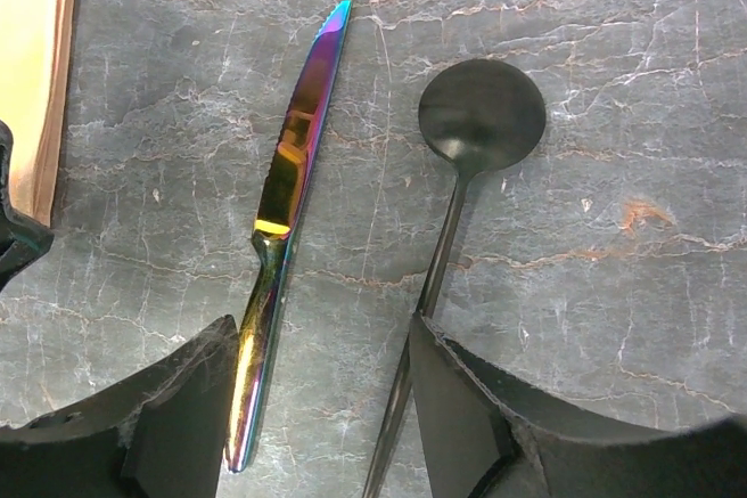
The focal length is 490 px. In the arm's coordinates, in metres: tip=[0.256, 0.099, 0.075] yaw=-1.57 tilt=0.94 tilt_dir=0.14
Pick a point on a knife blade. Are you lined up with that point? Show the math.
Knife blade: pixel (292, 166)
Where the gripper would land, going straight down: (354, 316)
Error right in the picture: about -0.026 m
Error up in the picture: about 0.066 m
Picture right, in the arm's axes = (cos(yaw), sin(yaw)) = (cos(-1.57), sin(-1.57)) = (0.001, -1.000)
Picture up, in the arm's axes = (-sin(yaw), cos(yaw)) = (1.000, 0.001)
Move = error right * picture right + error up * picture up = -0.026 * (0.001, -1.000) + 0.066 * (1.000, 0.001) = (0.066, 0.026) m
Goal = tip + move = (0.256, 0.099) + (0.066, 0.026) = (0.322, 0.125) m
Length of the move = sqrt(0.066^2 + 0.026^2) = 0.071 m
Lined up (within 0.02 m)? 0.071 >= 0.02, so no
